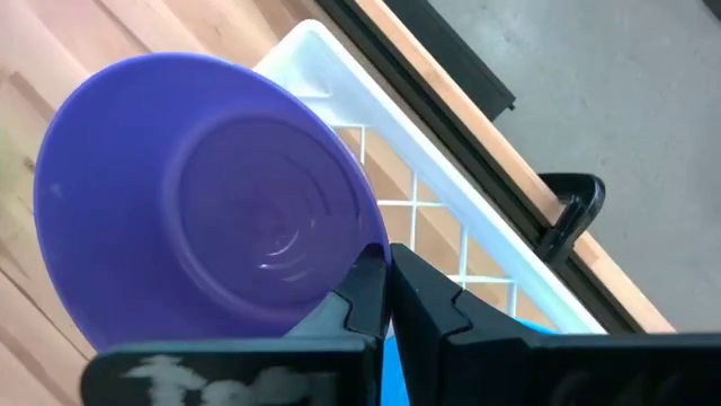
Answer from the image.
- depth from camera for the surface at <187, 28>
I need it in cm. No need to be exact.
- about 31 centimetres
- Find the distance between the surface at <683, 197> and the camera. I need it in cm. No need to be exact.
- about 114 centimetres
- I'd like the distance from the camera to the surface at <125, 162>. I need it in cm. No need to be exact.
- about 13 centimetres
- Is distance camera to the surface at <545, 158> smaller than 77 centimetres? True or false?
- false
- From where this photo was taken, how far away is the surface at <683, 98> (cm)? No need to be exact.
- about 113 centimetres
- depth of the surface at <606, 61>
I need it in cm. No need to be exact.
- about 112 centimetres
